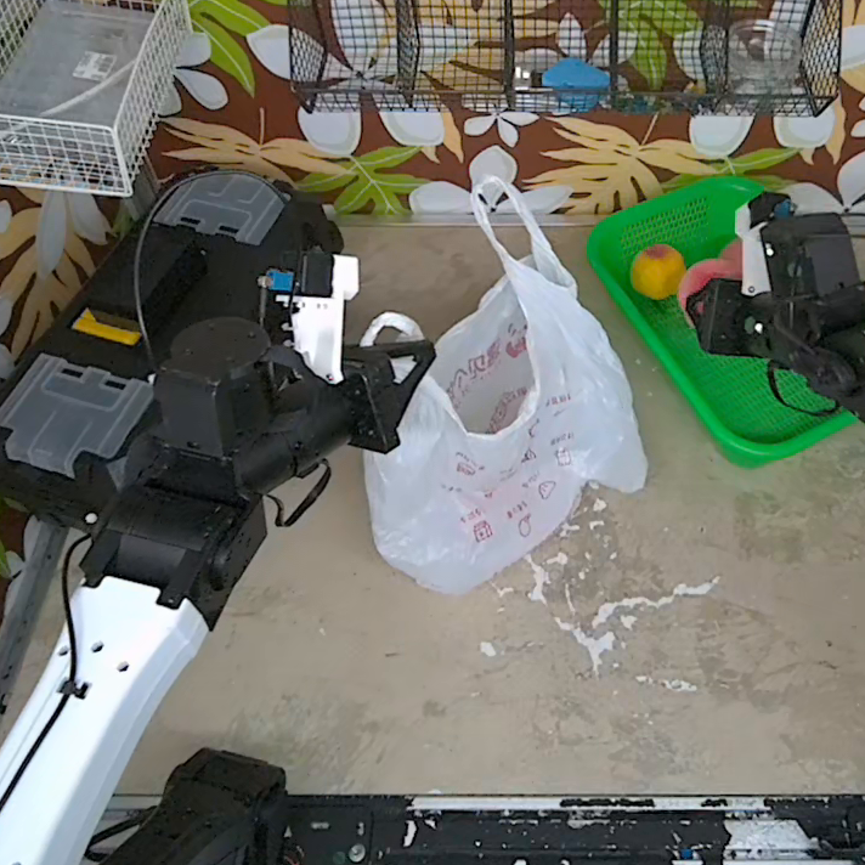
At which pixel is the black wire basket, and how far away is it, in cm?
(458, 13), 98.7 cm
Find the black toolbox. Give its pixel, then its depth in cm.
(220, 239), 96.9 cm
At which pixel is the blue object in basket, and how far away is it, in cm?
(576, 84), 96.6 cm
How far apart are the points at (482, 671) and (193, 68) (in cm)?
77.3
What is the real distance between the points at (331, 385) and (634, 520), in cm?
44.7
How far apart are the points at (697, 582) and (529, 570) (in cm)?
17.4
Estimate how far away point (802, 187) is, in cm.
123.4
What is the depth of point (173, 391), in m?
0.51
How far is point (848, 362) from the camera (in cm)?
62.9
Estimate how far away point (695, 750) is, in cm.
81.3
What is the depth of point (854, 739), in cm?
82.4
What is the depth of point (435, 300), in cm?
115.0
